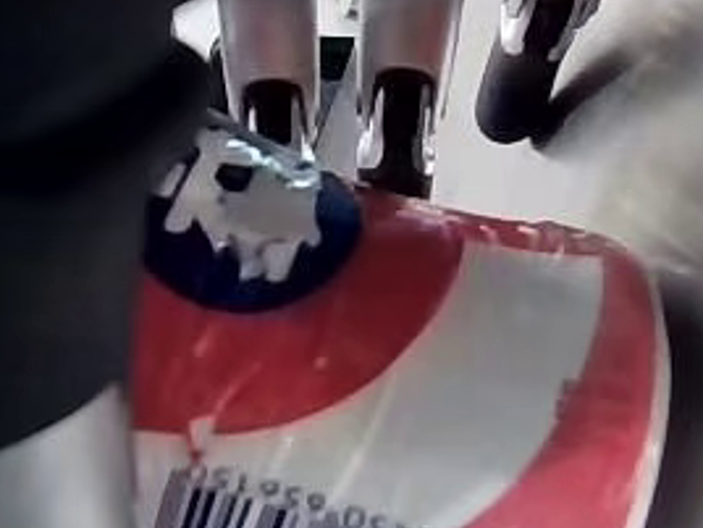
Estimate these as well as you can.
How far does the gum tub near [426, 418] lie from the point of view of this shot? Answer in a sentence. I'd estimate 10.3 cm.
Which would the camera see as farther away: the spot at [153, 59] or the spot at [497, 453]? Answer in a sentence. The spot at [497, 453], it's more distant.
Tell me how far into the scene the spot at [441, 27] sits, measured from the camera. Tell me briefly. 15.1 cm, roughly.
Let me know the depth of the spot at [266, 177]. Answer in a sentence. I'd say 10.5 cm.
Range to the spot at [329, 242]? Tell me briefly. Roughly 10.5 cm from the viewpoint.
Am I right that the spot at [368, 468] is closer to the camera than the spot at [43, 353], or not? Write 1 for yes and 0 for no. 0
